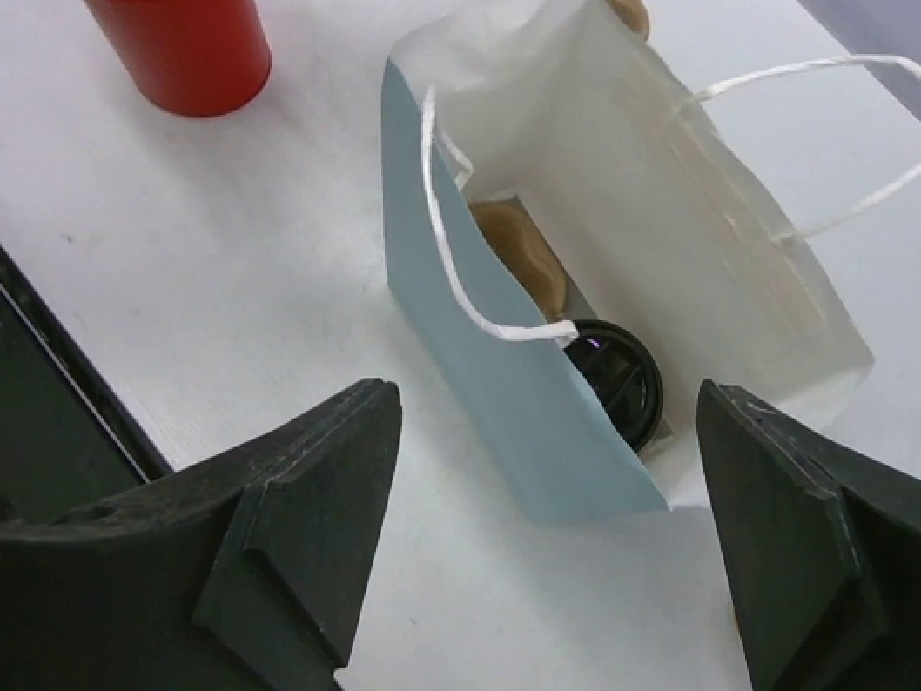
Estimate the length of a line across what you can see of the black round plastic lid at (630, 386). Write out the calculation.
True size ≈ 7.6 cm
Edges: (586, 320), (657, 427)
Apparent size = √((657 - 586)² + (427 - 320)²) = 128 px
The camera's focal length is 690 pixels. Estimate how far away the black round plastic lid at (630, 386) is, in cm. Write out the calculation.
Depth = focal length × true size / apparent size = 690 × 7.6 / 128 = 41.0 cm
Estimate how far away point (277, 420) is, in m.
0.474
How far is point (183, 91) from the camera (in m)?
0.503
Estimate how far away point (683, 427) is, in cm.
42.2
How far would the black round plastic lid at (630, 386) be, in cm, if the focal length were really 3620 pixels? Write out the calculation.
Depth = focal length × true size / apparent size = 3620 × 7.6 / 128 = 214.9 cm
